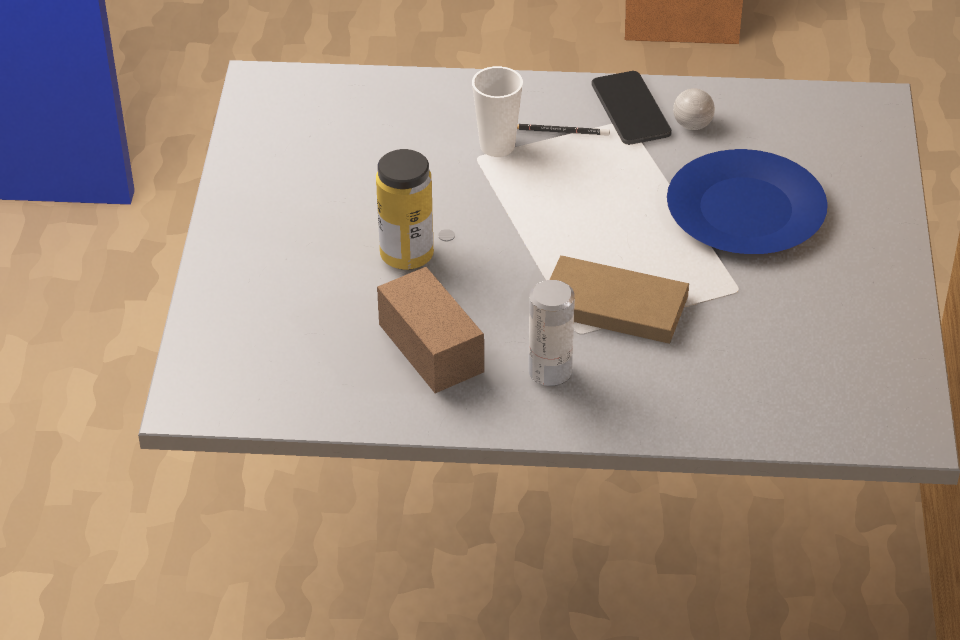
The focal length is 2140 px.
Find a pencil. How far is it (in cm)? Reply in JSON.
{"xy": [563, 129], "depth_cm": 292.6}
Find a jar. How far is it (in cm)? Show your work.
Location: (405, 209)
Endpoints: (402, 149), (406, 269)
Span in pixels = sqrt((406 - 402)**2 + (269 - 149)**2) = 120 px
Physical span ~ 15.9 cm
Depth = focal length * physical span / span in pixels = 2140 * 15.9 / 120 = 283.6 cm
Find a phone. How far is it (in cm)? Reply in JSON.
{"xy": [631, 107], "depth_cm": 295.7}
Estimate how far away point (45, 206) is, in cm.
400.1
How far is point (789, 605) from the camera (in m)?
3.314
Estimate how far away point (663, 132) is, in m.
2.918
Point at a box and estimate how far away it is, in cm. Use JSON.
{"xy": [623, 298], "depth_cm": 266.1}
